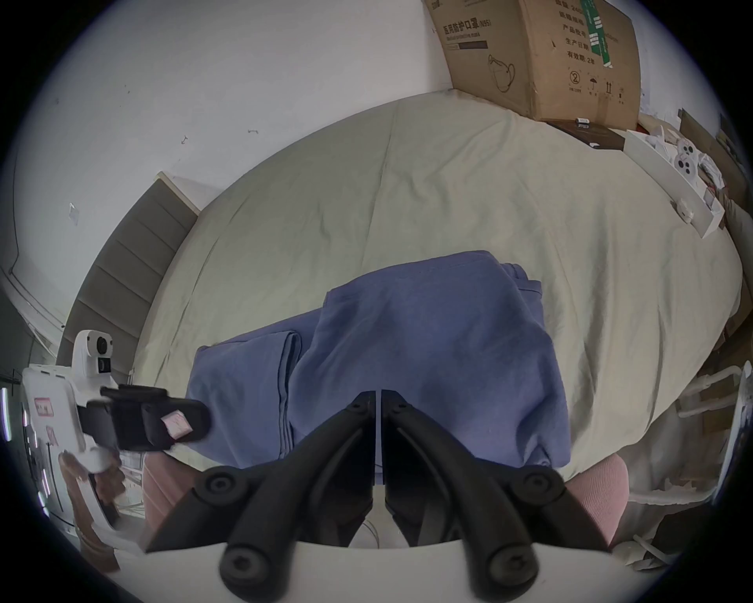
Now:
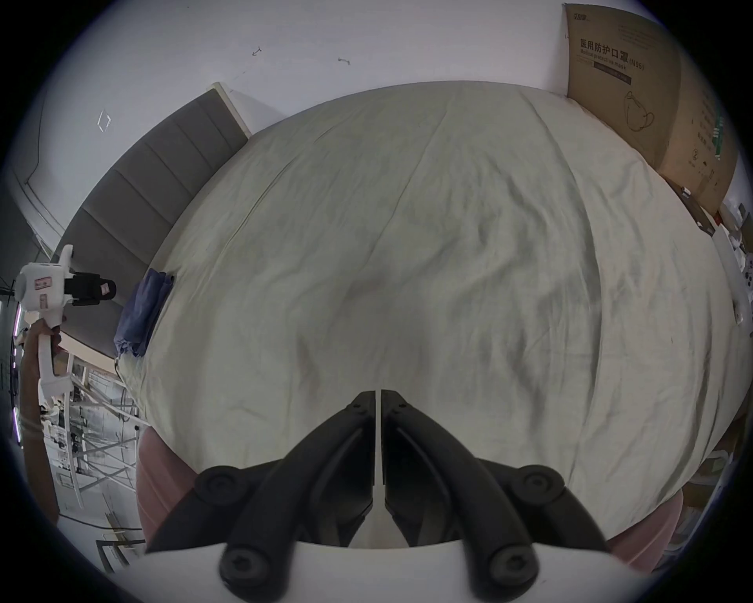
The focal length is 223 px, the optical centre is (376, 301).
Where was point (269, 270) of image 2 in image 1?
[203, 322]
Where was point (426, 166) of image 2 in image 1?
[280, 225]
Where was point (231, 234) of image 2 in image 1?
[186, 303]
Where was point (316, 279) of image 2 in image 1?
[220, 321]
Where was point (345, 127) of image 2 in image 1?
[250, 201]
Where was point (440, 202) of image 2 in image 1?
[278, 252]
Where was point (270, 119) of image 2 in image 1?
[212, 194]
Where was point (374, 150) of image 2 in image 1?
[258, 220]
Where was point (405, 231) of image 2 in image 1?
[257, 280]
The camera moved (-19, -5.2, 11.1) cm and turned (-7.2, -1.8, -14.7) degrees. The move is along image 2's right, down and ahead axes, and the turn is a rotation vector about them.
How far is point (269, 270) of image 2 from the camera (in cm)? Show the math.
In image 1: (203, 322)
Lens distortion: too large to triangulate
Depth by eye ≈ 24.1 cm
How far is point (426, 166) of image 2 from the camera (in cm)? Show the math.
In image 1: (280, 225)
Lens distortion: too large to triangulate
Depth by eye ≈ 25.8 cm
